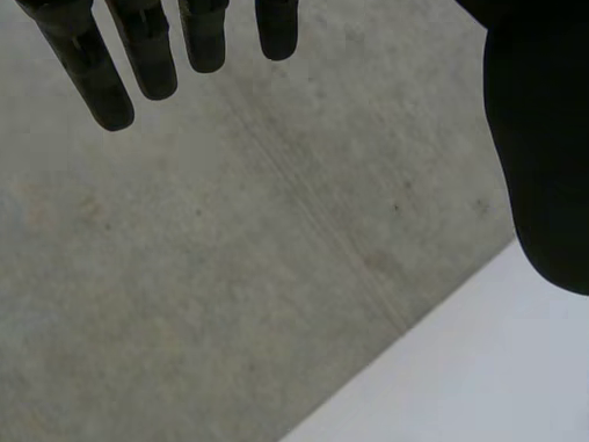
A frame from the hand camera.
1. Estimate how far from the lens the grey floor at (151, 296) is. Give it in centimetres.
~61.2 centimetres
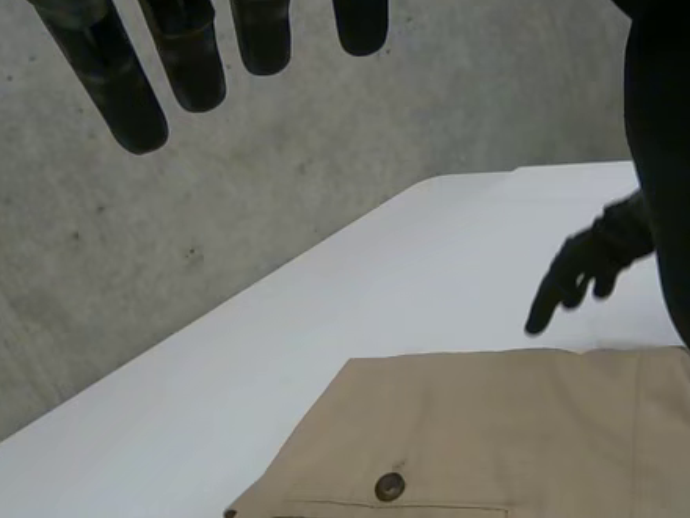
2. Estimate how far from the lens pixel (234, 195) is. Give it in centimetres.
~80.3 centimetres
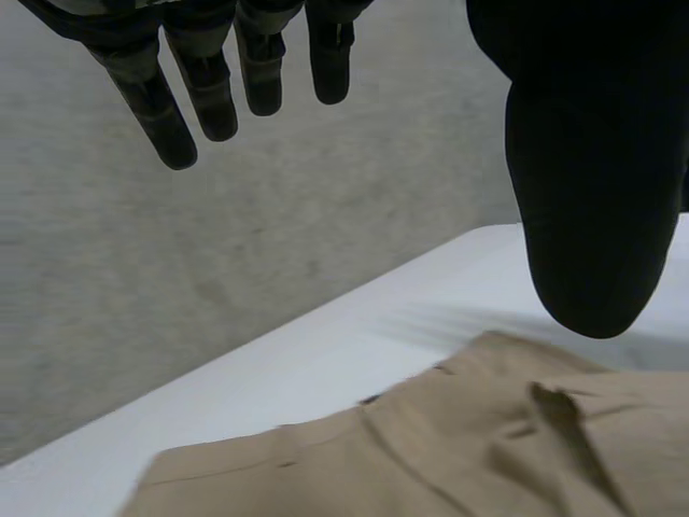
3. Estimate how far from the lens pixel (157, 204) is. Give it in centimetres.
~62.2 centimetres
